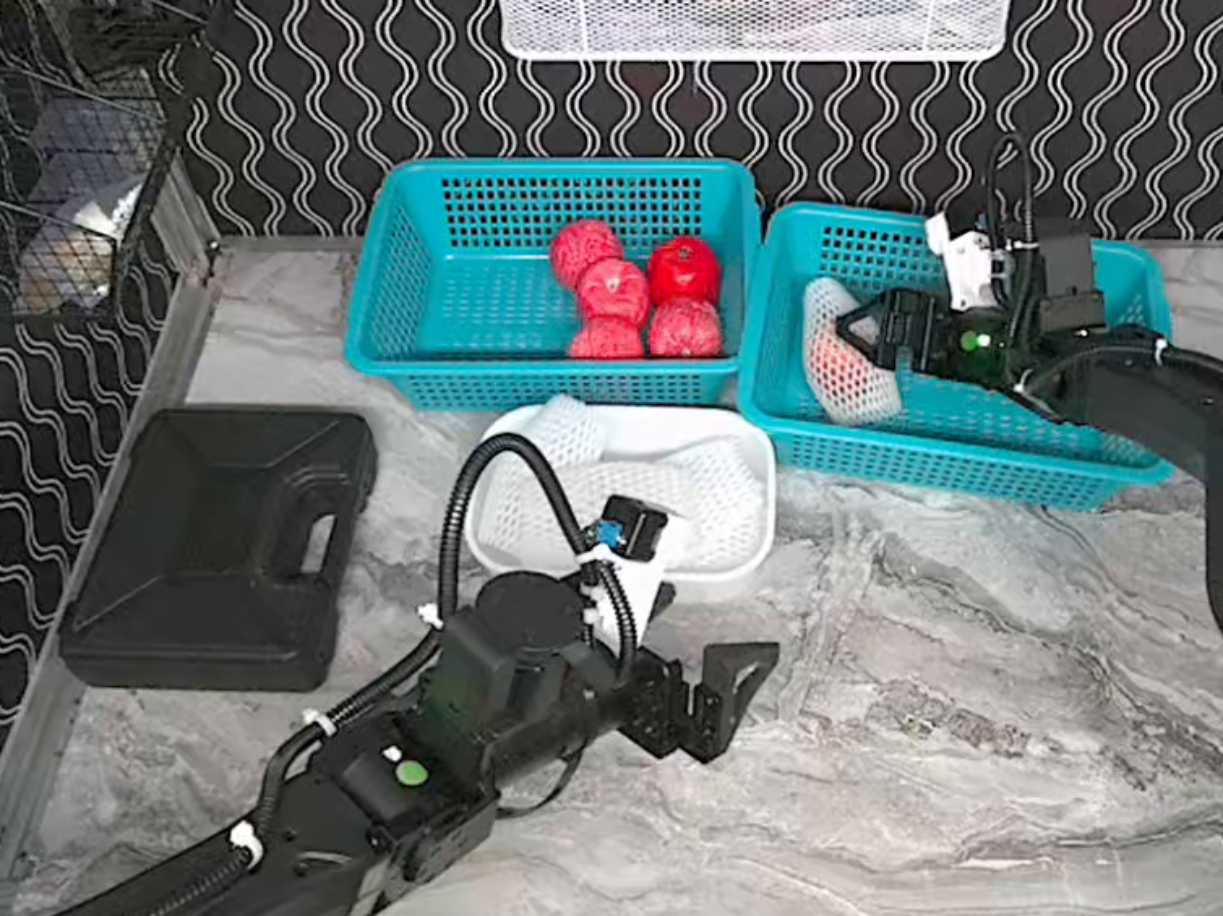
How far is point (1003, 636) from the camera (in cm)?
96.3
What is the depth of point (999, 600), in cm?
98.2
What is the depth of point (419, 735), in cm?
64.6
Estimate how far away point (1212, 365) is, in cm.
72.9
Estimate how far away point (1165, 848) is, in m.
0.862
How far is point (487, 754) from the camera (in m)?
0.618
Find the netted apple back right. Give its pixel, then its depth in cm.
(579, 247), 113.7 cm
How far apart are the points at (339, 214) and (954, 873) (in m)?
0.859
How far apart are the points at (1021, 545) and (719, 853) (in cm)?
35.9
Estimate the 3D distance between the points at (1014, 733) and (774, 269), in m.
0.432
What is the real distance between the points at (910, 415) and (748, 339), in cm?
18.7
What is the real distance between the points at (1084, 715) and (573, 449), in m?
0.446
